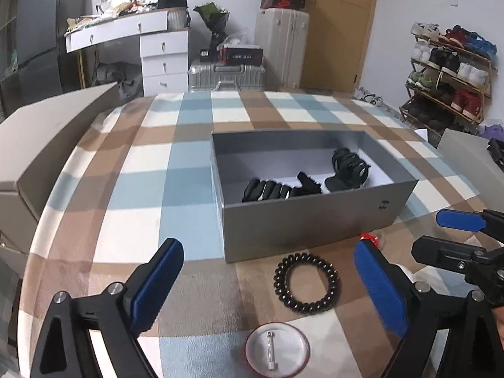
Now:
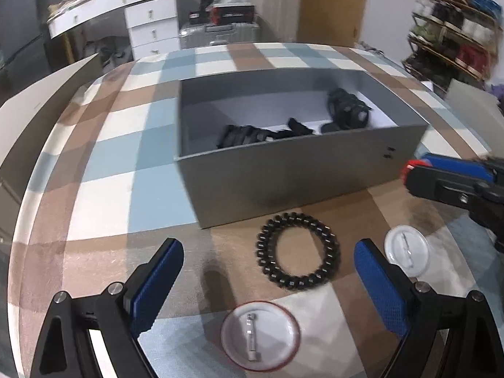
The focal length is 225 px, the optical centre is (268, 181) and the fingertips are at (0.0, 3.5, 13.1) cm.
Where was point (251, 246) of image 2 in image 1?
[269, 279]
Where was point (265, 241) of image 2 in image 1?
[281, 275]
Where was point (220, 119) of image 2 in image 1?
[242, 169]
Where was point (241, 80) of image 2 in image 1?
[263, 138]
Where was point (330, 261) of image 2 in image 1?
[333, 291]
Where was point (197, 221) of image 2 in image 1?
[223, 256]
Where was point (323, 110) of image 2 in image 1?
[328, 165]
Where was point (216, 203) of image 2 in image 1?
[242, 244]
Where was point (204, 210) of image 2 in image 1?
[231, 249]
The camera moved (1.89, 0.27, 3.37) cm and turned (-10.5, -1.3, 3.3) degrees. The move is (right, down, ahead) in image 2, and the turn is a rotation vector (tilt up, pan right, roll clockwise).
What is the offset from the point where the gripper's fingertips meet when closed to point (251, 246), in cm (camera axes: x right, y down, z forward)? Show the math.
In image 1: (269, 279)
Lens distortion: small
Corrected for the turn = (269, 279) rotated by (10.5, 1.3, -3.3) degrees = (278, 233)
Shift in x = 278 - 251 = 27 px
Pixels from centre = 278 - 268 = 10 px
Depth = (focal length * move right - pixels from centre * move ahead) / shift = (225 * 1.89 - 10 * 3.37) / 27 = (425.25 - 33.7) / 27 = 391.55 / 27 = 14.5 cm
Right of the camera ~ -1.1 cm
Down from the camera ~ 4.4 cm
Offset = (right, down, depth) - fingertips = (-1.1, 4.4, 14.5) - (0.0, 3.5, 13.1) = (-1.1, 0.9, 1.4) cm
Between the fingers? maybe
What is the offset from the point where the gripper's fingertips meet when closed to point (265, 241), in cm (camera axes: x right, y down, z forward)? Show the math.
In image 1: (281, 275)
Lens distortion: too large to triangulate
Depth ~ 13.5 cm
Right of the camera = (x - centre x) * depth / focal length = (265 - 268) * 13.5 / 225 = -0.2 cm
Down from the camera = (y - centre y) * depth / focal length = (241 - 181) * 13.5 / 225 = 3.6 cm
Offset = (right, down, depth) - fingertips = (-0.2, 3.6, 13.5) - (0.0, 3.5, 13.1) = (-0.2, 0.1, 0.4) cm
Between the fingers? yes
